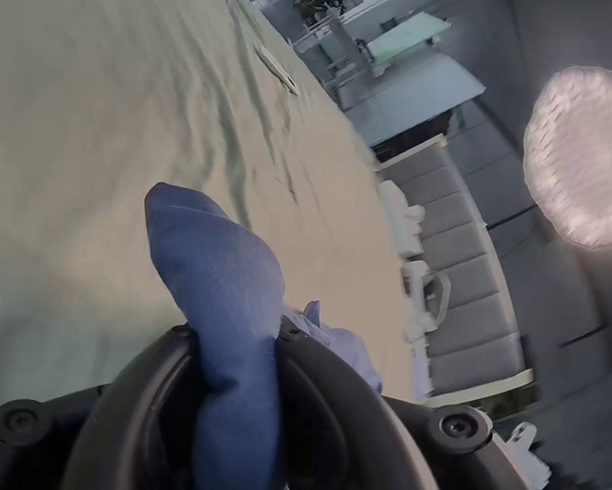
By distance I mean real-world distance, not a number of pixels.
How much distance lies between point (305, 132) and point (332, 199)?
0.169 m

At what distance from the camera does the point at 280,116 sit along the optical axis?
51.2 cm

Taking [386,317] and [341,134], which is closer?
[386,317]

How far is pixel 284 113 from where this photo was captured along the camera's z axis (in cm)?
53.0

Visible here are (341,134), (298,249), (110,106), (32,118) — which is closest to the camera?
(32,118)

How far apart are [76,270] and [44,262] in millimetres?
24

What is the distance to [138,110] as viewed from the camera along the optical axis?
0.214m

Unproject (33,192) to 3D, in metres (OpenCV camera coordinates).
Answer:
(-0.180, -0.027, 0.121)

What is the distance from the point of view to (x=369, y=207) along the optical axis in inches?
33.63

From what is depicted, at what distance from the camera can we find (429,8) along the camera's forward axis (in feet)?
13.715

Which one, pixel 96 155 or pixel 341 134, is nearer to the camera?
pixel 96 155

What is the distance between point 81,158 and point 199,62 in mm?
267

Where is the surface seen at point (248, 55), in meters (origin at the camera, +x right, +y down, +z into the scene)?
(-0.109, -0.397, 0.480)

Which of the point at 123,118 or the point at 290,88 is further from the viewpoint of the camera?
the point at 290,88

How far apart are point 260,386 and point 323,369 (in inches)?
0.88

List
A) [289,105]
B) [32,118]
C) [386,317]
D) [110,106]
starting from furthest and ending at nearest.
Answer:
[386,317]
[289,105]
[110,106]
[32,118]

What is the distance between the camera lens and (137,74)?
0.718ft

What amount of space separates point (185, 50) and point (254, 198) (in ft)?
0.802

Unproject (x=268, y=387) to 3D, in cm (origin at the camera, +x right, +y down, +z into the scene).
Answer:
(-1.0, 4.7, 8.4)

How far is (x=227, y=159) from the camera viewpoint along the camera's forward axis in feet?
1.043

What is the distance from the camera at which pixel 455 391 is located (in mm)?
867

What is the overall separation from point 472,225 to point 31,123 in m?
1.294

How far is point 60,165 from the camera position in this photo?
14.0 cm
